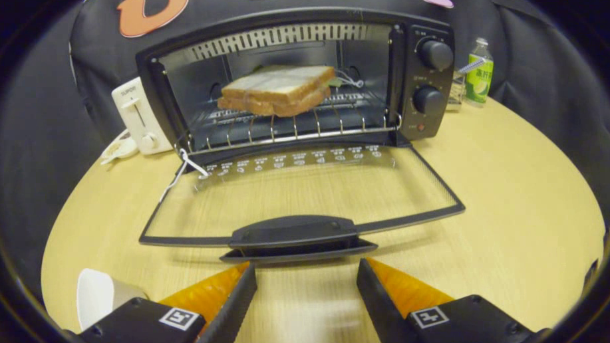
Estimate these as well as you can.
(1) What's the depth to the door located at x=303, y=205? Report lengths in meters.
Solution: About 0.204m.
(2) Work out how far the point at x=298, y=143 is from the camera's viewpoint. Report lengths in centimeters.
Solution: About 25.1cm.
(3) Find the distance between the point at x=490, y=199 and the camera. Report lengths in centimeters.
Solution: About 18.9cm.
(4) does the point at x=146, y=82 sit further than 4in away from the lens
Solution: Yes.
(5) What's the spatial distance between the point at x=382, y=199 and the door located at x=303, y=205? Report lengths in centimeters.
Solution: About 7.8cm.
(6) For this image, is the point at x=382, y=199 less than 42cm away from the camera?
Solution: Yes.
